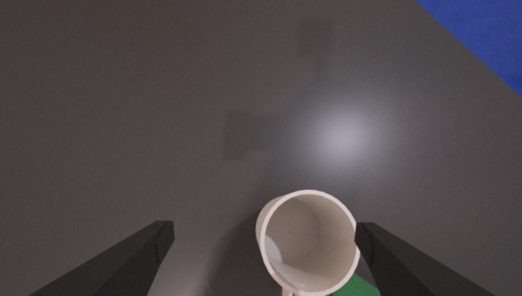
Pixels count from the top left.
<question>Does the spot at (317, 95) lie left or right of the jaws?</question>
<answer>Hmm, right.</answer>
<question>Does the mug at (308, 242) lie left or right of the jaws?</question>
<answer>Hmm, right.</answer>
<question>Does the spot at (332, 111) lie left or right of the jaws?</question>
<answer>Hmm, right.</answer>
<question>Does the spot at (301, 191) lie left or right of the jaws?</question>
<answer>Hmm, right.</answer>
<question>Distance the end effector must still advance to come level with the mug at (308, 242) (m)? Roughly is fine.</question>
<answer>Roughly 0.12 m.</answer>
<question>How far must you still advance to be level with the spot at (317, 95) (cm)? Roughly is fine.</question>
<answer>About 21 cm, forward only.</answer>
